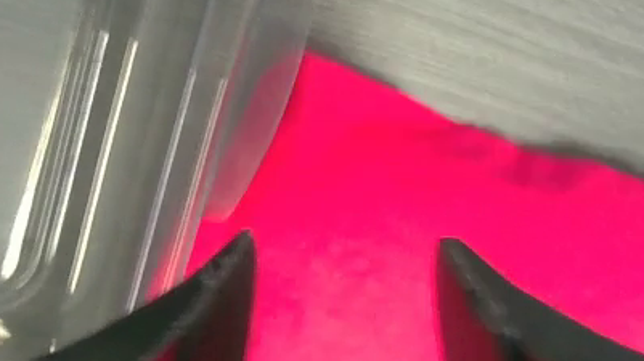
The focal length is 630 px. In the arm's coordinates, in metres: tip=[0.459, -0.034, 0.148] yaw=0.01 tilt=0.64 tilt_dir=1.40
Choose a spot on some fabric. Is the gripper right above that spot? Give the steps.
Fabric: at (368, 177)
Where the gripper would land: (311, 136)
Error right in the image ≈ 0.025 m
Error up in the image ≈ -0.019 m
Image right, in the arm's axes = (cos(yaw), sin(yaw)) = (cos(0.01), sin(0.01)) = (1.000, 0.010)
Image up, in the arm's axes = (-sin(yaw), cos(yaw)) = (-0.010, 1.000)
Move = error right · image right + error up · image up = 0.025 · (1.000, 0.010) + (-0.019) · (-0.010, 1.000) = (0.025, -0.019) m
Target = tip + move = (0.459, -0.034) + (0.025, -0.019) = (0.484, -0.053) m
Distance to move = √(0.025² + (-0.019)²) = 0.031 m
Lined up (within 0.02 m)? 0.031 ≥ 0.02, so no
